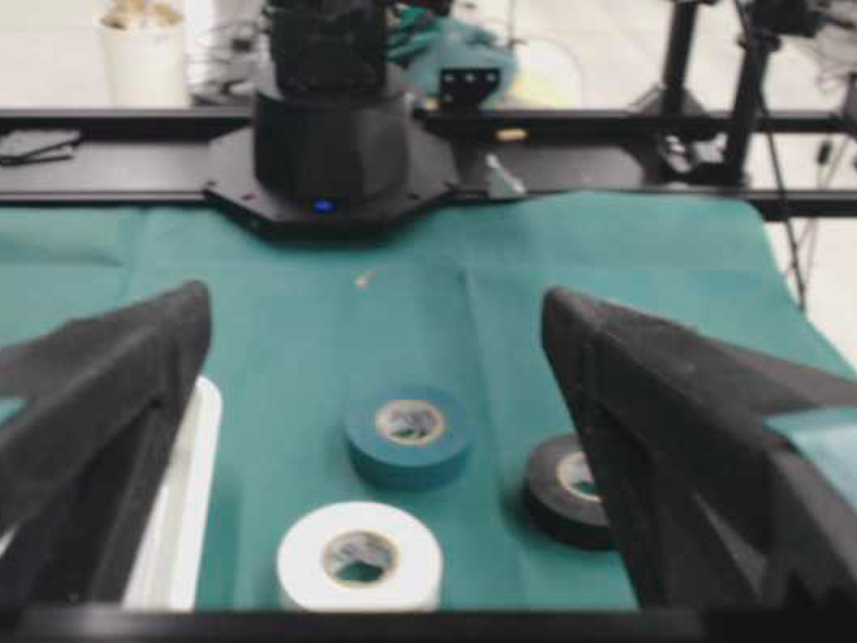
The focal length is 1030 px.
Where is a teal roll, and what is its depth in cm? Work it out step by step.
Location: (384, 460)
Edge pixels: (347, 438), (474, 438)
Size in pixels = 474 - 347 = 127 px
Actual size ~ 6.9 cm
Distance = focal length * actual size / size in pixels = 1030 * 6.9 / 127 = 56.0 cm
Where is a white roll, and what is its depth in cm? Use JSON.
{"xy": [327, 585], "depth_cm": 46.7}
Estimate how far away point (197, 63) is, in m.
2.590
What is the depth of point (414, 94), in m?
1.011
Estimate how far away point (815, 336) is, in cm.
68.1
